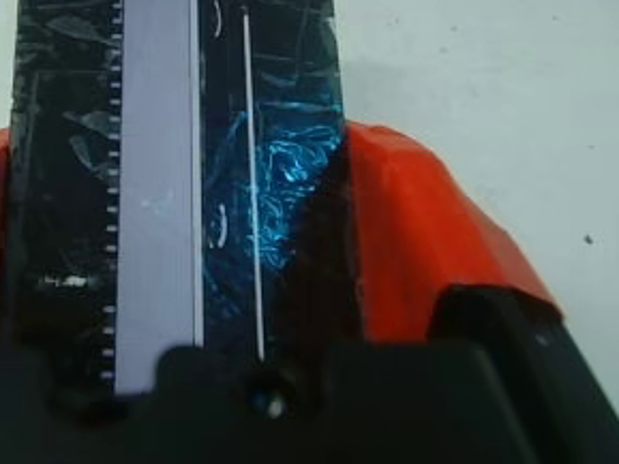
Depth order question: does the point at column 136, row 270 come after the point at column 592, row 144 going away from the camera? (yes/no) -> No.
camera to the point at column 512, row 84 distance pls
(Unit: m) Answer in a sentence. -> The point at column 512, row 84 lies at roughly 0.188 m from the camera.
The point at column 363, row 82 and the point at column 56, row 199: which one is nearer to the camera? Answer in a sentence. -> In the depth comparison of the point at column 363, row 82 and the point at column 56, row 199, the closer one is the point at column 56, row 199.
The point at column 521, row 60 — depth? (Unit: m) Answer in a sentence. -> Along the camera's viewing axis, the point at column 521, row 60 is 0.194 m out.
